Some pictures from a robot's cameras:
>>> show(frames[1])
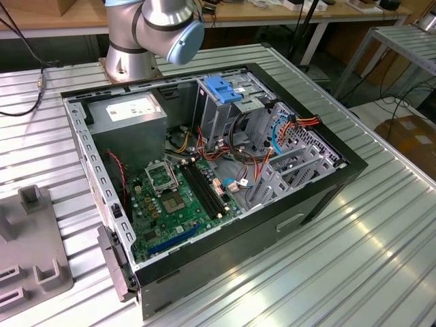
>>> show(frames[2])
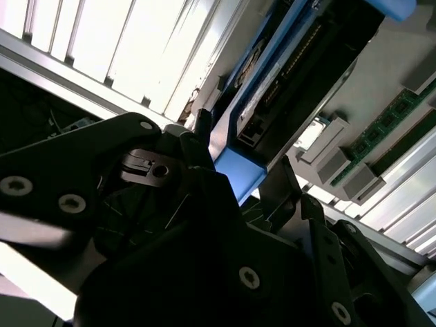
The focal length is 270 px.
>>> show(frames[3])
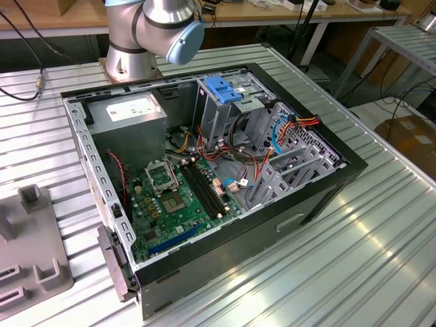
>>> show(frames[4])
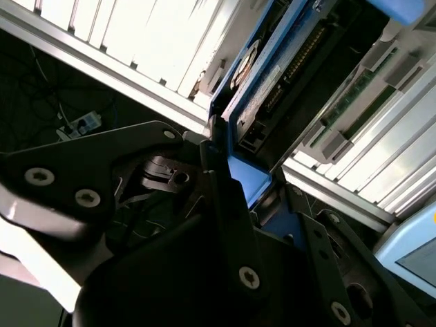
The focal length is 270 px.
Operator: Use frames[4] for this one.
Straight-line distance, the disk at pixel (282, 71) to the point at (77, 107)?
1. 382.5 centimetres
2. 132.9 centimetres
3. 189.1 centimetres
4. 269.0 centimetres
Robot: 2. 132.9 centimetres
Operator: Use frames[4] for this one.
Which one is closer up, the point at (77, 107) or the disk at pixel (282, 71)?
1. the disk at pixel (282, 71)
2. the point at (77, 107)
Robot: 1. the disk at pixel (282, 71)
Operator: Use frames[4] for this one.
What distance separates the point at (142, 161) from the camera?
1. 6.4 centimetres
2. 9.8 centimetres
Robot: 2. 9.8 centimetres
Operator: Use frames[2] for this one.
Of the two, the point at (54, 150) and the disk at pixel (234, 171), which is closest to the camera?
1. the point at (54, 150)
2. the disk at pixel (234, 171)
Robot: 1. the point at (54, 150)
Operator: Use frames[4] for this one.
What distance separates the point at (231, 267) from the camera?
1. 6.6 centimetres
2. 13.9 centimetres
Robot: 1. 6.6 centimetres
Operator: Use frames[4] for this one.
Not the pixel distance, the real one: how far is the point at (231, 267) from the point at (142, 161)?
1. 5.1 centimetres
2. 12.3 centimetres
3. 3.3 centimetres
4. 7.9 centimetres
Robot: 1. 5.1 centimetres
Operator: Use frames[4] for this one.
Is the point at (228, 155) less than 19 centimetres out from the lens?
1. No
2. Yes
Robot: 2. Yes
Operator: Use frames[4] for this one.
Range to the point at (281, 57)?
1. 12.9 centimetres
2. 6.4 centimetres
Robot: 1. 12.9 centimetres
